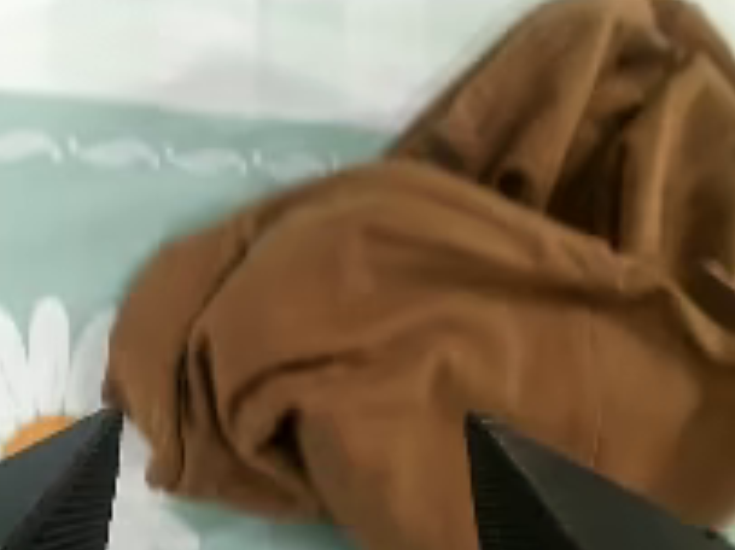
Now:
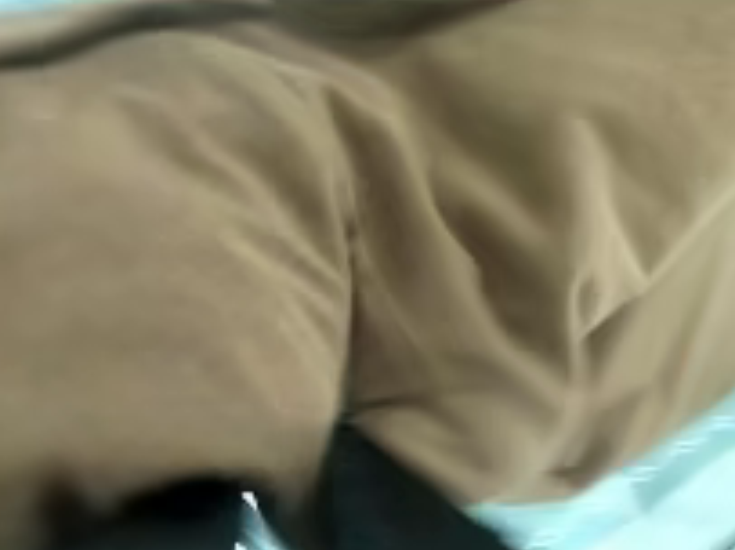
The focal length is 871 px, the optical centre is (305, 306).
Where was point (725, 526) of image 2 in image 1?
out of view
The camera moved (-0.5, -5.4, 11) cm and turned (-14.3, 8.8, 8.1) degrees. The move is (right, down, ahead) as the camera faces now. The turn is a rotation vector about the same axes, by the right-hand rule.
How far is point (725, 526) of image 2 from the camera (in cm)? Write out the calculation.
Same point in image 1: out of view, so can't triangulate
Estimated depth ≈ 44.9 cm
